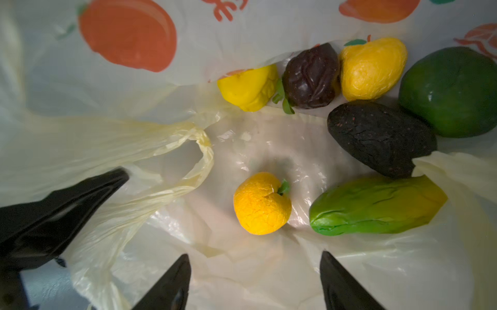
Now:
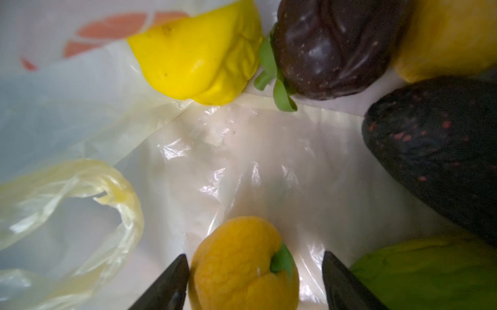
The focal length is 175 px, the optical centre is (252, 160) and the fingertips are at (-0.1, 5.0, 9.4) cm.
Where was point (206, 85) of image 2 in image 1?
[251, 99]
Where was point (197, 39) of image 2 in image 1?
[251, 79]
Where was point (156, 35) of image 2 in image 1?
[233, 78]
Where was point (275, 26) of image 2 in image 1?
[284, 74]
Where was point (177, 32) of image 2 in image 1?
[242, 76]
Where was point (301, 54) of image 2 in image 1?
[295, 88]
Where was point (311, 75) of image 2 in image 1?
[300, 96]
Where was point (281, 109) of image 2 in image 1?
[286, 113]
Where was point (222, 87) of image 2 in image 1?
[258, 101]
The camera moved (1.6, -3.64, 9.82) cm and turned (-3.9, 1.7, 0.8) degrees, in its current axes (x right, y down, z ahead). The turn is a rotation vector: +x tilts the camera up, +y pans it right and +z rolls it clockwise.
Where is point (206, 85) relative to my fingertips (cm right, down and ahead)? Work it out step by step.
Match in image 1: (251, 99)
Lens distortion: small
Corrected for the turn = (251, 99) rotated by (3.9, -1.7, -0.8) degrees = (245, 85)
Disparity in x = 245 - 206 = 39 px
Pixels from centre = 245 - 252 = -7 px
Depth = (focal length * move right - pixels from centre * move ahead) / disparity = (175 * 1.6 - (-7) * 9.82) / 39 = (280 - (-68.74)) / 39 = 348.74 / 39 = 8.9 cm
Right of the camera ~ -2.3 cm
Down from the camera ~ -3.6 cm
Offset = (right, down, depth) - fingertips = (-2.3, -3.6, 8.9) - (-0.1, 5.0, 9.4) = (-2.2, -8.6, -0.5) cm
Between the fingers? no
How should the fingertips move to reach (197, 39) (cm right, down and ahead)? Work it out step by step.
Match in image 1: (251, 79)
Lens distortion: small
Corrected for the turn = (251, 79) rotated by (3.9, -1.7, -0.8) degrees = (244, 64)
Disparity in x = 244 - 197 = 47 px
Pixels from centre = 244 - 252 = -8 px
Depth = (focal length * move right - pixels from centre * move ahead) / disparity = (175 * 1.6 - (-8) * 9.82) / 47 = (280 - (-78.56)) / 47 = 358.56 / 47 = 7.6 cm
Right of the camera ~ -2.4 cm
Down from the camera ~ -5.0 cm
Offset = (right, down, depth) - fingertips = (-2.4, -5.0, 7.6) - (-0.1, 5.0, 9.4) = (-2.3, -10.0, -1.8) cm
Between the fingers? no
